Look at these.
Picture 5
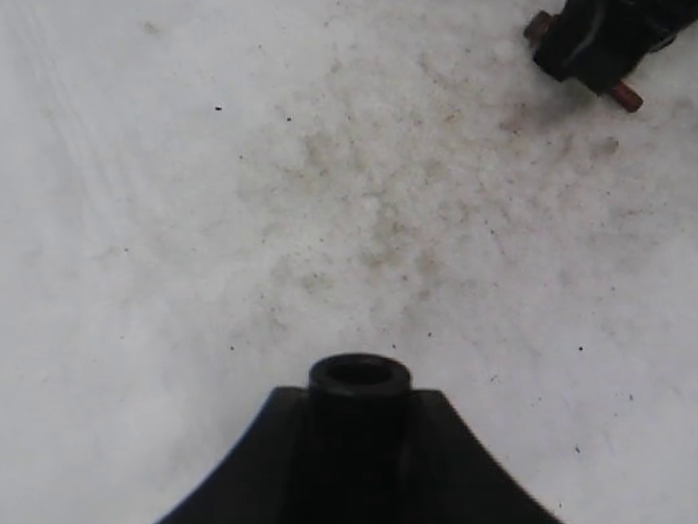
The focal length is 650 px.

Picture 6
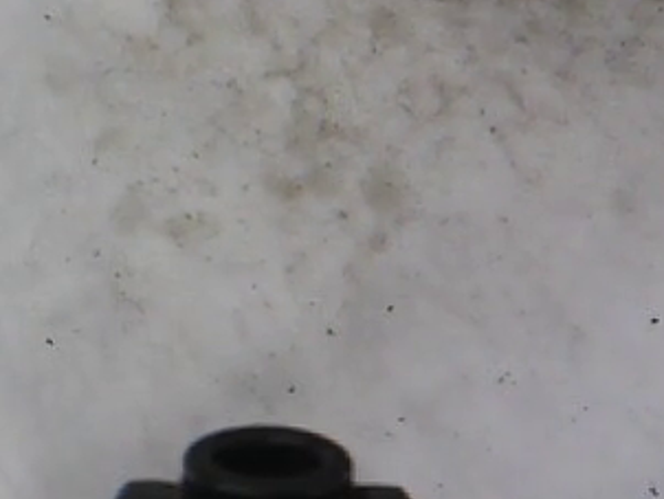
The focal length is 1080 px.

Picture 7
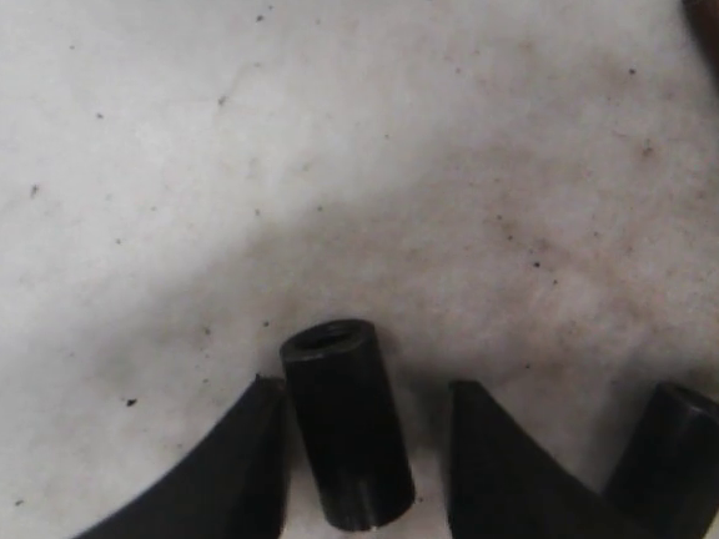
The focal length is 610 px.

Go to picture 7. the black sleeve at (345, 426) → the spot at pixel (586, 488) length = 4 cm
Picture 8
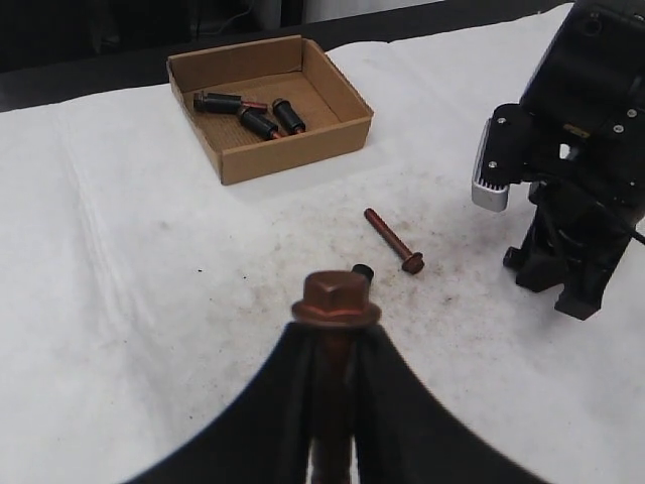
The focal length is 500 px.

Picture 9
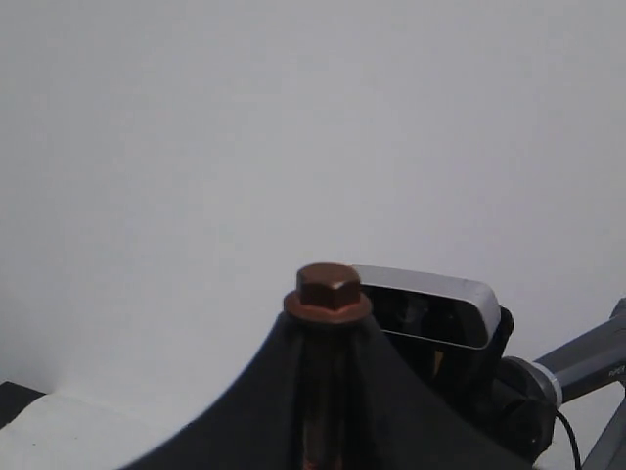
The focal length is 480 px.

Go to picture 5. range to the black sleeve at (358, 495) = 11 cm
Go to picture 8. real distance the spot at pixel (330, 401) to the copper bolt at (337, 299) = 2 cm
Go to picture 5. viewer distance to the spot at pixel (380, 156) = 33 cm
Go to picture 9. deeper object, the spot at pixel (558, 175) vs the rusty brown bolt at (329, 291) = the spot at pixel (558, 175)
